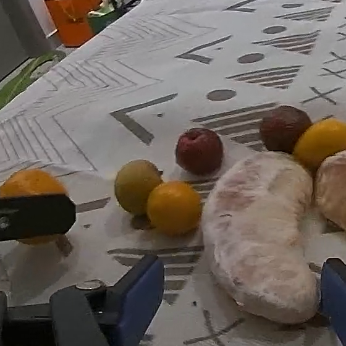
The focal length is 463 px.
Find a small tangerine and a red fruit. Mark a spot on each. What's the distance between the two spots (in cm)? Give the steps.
Small tangerine: at (173, 208), depth ≈ 19.9 cm
Red fruit: at (198, 150), depth ≈ 23.1 cm
Offset in the image plane ≈ 2.7 cm
Depth offset = 23.1 - 19.9 = 3.2 cm
Total distance = sqrt(offset in the image plane^2 + depth offset^2) = sqrt(2.7^2 + 3.2^2) = 4.2 cm
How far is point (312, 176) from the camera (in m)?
0.210
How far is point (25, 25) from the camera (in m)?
2.483
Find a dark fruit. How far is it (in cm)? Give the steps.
Location: (284, 129)
Edge pixels: (265, 116), (298, 139)
Apparent size = sqrt((298 - 265)^2 + (139 - 116)^2) = 40 px
Real size ≈ 2.0 cm
Depth = focal length * real size / apparent size = 463 * 2.0 / 40 = 23.1 cm
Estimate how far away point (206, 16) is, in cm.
40.2
